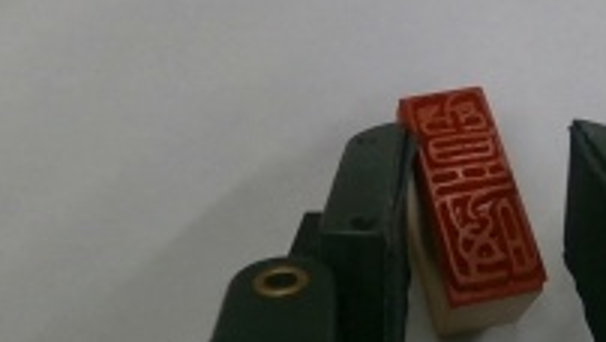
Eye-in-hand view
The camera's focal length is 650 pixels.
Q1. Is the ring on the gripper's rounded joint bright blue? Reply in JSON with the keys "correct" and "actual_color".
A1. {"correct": false, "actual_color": "brass"}

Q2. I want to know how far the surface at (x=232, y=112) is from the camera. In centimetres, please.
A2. Somewhere near 13 centimetres.

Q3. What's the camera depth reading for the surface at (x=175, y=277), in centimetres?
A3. It's 12 centimetres away.

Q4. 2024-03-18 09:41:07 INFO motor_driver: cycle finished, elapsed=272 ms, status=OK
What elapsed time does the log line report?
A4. The log line reports an elapsed time of 272 ms.

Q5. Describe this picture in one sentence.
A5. A small rectangular seal with a carved red face sits between the dark jaws of a gripper, over a plain pale surface.

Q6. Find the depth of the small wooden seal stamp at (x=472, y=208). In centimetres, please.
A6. It's about 10 centimetres away.

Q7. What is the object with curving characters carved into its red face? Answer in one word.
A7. Stamp

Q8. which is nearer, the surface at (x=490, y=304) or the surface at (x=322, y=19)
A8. It looks like the surface at (x=490, y=304) is nearer.

